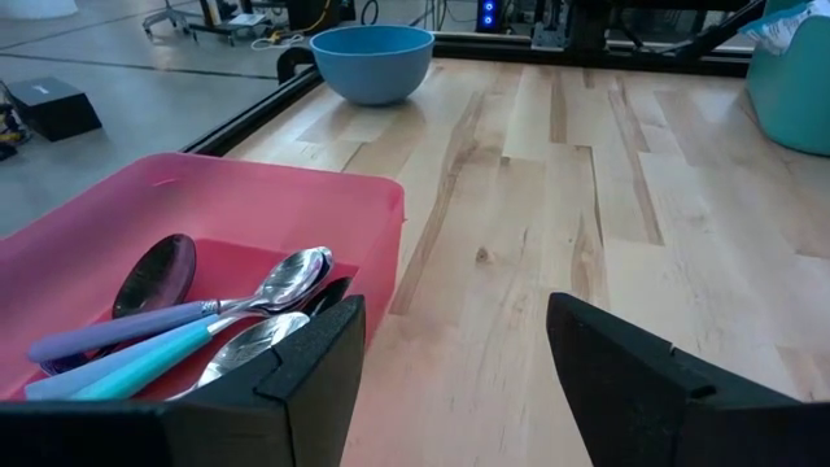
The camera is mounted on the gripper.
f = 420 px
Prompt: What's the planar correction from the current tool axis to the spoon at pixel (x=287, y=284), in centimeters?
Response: Left: 9 centimeters and down: 6 centimeters

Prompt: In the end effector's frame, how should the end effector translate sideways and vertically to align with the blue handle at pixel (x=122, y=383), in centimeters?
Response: Left: 15 centimeters and down: 8 centimeters

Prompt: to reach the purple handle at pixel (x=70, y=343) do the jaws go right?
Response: No

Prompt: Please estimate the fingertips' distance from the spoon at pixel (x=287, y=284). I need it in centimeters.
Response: 16 centimeters

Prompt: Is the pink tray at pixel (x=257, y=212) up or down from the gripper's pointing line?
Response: Down

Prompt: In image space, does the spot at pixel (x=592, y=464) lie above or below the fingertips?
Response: Below

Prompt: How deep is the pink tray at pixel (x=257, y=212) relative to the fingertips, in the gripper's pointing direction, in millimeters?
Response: 181 millimeters

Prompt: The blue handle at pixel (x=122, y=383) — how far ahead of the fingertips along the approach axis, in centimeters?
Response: 6 centimeters

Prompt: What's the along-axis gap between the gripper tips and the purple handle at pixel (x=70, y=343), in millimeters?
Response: 88 millimeters

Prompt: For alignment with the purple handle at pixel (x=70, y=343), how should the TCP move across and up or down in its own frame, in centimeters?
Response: Left: 19 centimeters and down: 7 centimeters

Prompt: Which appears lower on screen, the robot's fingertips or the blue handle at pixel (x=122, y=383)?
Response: The blue handle at pixel (x=122, y=383)

